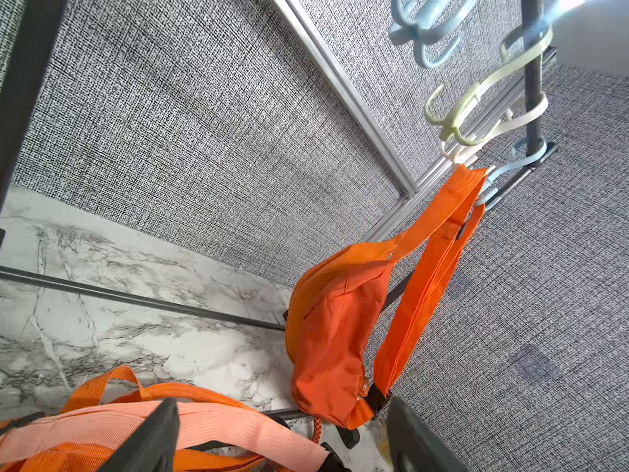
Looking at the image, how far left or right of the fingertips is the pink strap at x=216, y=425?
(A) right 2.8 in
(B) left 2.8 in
(B)
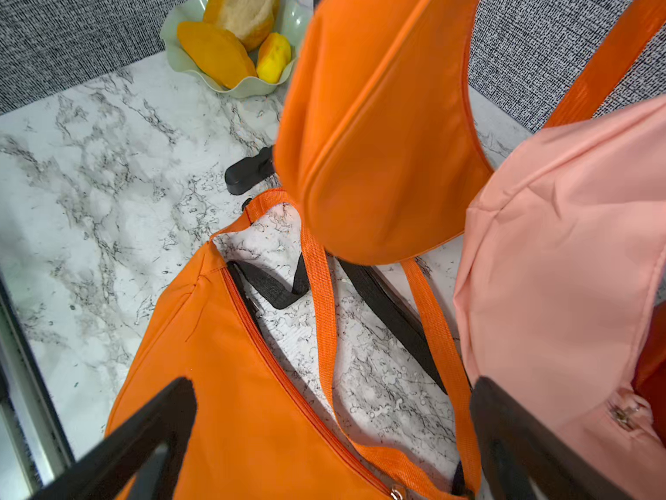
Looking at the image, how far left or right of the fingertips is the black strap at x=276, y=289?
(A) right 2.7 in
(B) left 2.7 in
(B)
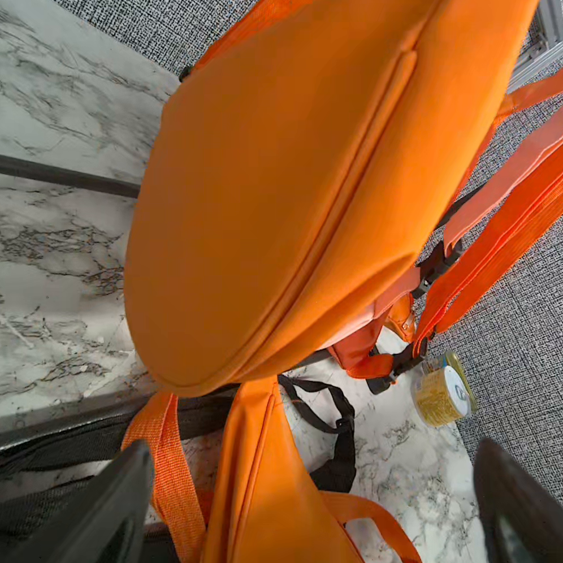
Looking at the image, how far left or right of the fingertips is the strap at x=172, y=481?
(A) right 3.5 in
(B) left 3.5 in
(B)
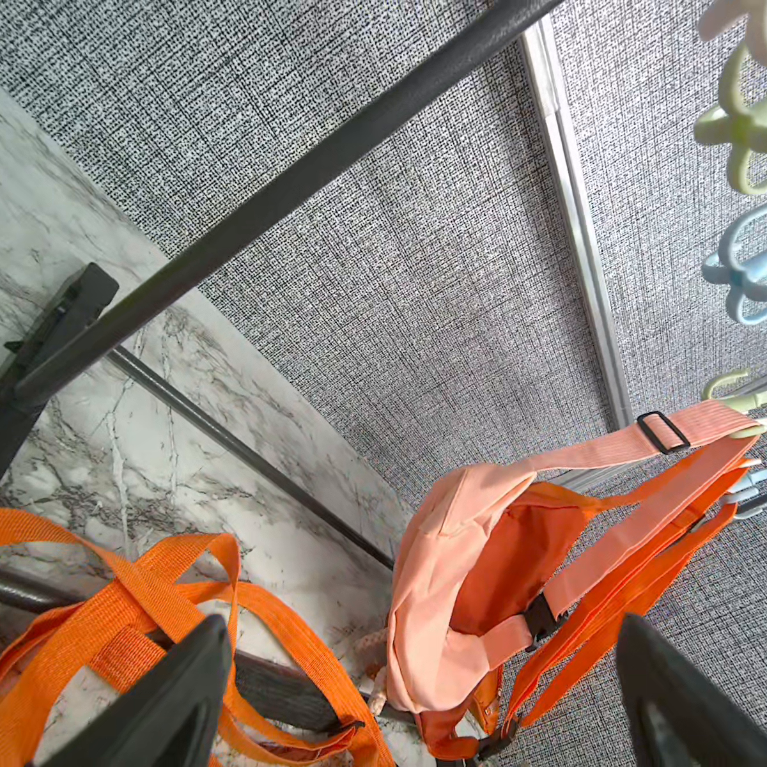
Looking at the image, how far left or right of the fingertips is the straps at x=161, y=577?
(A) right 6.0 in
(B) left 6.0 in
(B)
